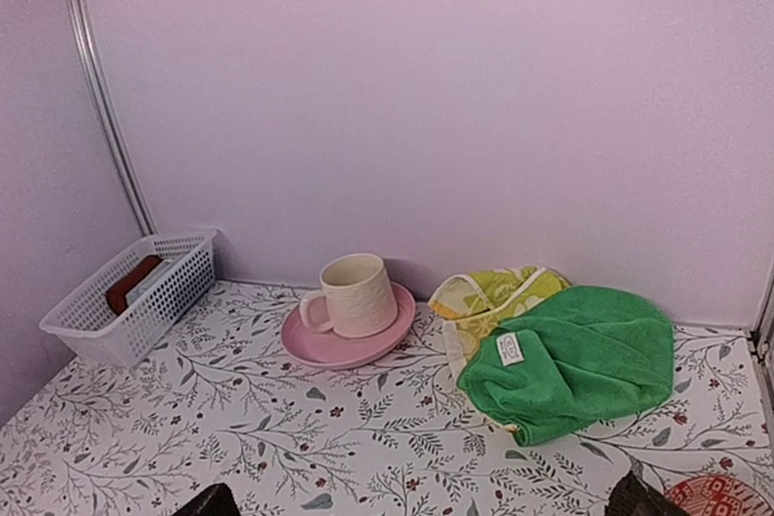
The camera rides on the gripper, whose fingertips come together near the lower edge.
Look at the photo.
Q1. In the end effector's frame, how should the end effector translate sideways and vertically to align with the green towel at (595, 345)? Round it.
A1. It's 20 centimetres to the right and 17 centimetres down.

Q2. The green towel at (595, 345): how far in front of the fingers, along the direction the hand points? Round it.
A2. 32 centimetres forward.

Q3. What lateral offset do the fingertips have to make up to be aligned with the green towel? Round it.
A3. 20 centimetres to the right.

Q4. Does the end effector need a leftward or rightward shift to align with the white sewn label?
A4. Should be right.

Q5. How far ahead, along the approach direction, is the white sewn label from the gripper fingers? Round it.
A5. About 33 centimetres, forward only.

